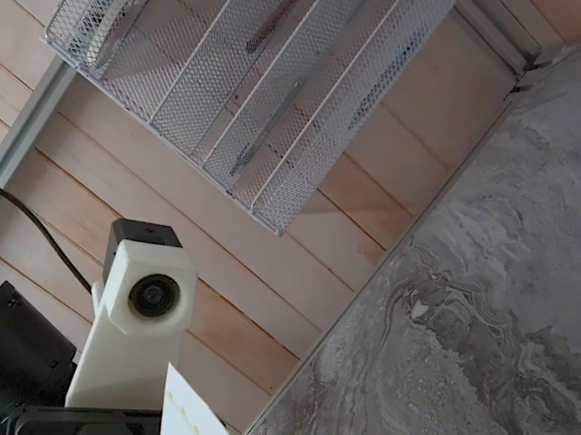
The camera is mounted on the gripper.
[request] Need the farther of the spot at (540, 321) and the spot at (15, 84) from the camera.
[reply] the spot at (15, 84)
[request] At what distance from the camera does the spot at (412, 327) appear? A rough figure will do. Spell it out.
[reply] four hundred eighty-nine millimetres
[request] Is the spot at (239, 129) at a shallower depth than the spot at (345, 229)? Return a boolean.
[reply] true
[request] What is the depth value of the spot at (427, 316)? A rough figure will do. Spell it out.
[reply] four hundred eighty-four millimetres
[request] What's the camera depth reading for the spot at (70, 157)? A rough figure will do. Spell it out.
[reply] five hundred seventy-one millimetres
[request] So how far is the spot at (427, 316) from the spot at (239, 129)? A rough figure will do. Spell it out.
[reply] two hundred sixty-seven millimetres
